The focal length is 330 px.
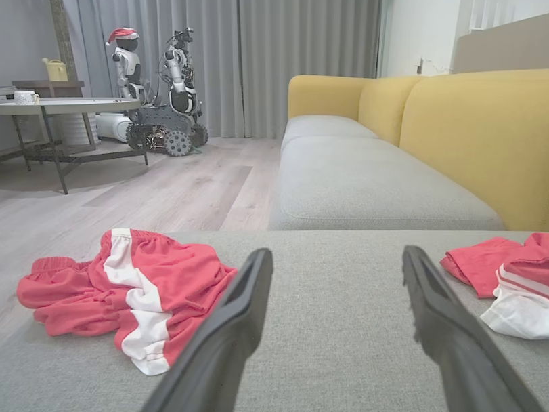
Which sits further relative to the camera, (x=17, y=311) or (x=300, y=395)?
(x=17, y=311)

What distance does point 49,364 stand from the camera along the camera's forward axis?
0.318 metres

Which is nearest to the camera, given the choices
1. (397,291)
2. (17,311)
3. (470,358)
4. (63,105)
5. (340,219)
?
(470,358)

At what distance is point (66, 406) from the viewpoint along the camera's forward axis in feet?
0.893

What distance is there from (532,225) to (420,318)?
0.818 meters

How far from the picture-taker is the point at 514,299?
0.294 m

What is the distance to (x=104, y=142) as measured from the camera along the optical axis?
11.189 ft

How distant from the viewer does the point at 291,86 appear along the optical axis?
2901 mm

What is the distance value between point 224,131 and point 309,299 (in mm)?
3662

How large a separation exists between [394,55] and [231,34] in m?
1.670

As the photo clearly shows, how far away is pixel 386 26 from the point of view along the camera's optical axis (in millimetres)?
3102

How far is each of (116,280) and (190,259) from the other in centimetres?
7.5

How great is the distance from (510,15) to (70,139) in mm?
3334

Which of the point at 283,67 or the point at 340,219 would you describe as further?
the point at 283,67

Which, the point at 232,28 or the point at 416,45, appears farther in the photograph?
the point at 232,28

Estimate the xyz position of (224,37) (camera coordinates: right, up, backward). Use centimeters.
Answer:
(-48.7, 169.2, -357.3)

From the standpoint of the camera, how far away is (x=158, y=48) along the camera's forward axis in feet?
11.963

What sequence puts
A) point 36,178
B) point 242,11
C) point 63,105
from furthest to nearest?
1. point 242,11
2. point 36,178
3. point 63,105

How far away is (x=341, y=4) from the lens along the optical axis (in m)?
3.385

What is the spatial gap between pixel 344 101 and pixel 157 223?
6.344 ft

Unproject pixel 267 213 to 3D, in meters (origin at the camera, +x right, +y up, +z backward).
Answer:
(-0.033, -0.037, -1.678)

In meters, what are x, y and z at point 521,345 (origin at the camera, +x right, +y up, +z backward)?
(0.235, -0.134, -0.271)

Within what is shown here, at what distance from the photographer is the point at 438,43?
1918 millimetres
